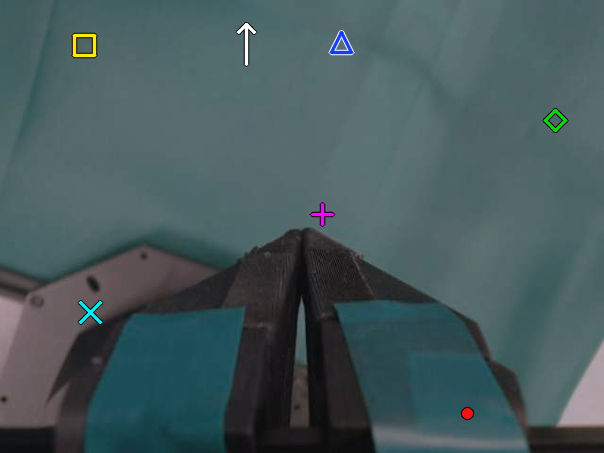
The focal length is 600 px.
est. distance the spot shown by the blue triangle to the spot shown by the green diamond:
172 mm
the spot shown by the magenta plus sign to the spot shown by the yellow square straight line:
198 mm
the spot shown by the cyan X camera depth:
426 mm
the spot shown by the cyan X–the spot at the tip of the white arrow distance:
228 mm
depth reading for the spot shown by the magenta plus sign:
439 mm
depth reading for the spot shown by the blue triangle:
412 mm
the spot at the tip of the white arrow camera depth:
401 mm
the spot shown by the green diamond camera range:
445 mm
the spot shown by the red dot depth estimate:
83 mm
